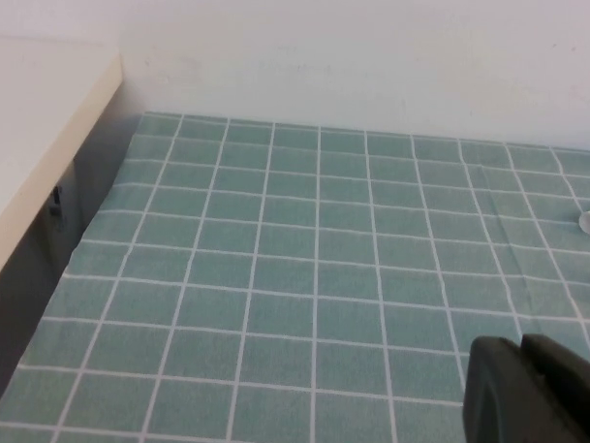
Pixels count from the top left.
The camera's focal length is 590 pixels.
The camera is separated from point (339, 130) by 0.612 m.
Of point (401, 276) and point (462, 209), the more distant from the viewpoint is point (462, 209).
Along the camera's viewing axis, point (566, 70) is 0.573 m out.
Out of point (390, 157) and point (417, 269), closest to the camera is point (417, 269).
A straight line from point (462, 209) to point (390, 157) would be 0.095 m long.
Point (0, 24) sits 0.562 m from the camera.
